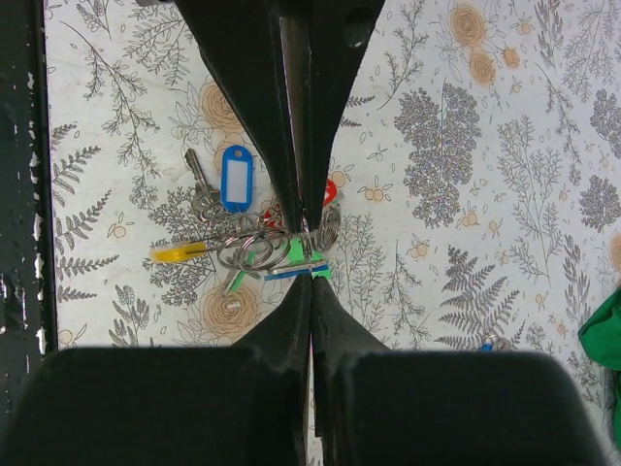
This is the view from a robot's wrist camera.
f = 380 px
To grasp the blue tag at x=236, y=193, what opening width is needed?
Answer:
21 millimeters
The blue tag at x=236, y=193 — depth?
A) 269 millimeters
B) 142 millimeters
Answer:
A) 269 millimeters
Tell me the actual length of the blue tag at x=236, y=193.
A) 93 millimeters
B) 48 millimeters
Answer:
B) 48 millimeters
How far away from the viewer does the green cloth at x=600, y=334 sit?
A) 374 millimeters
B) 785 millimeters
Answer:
A) 374 millimeters
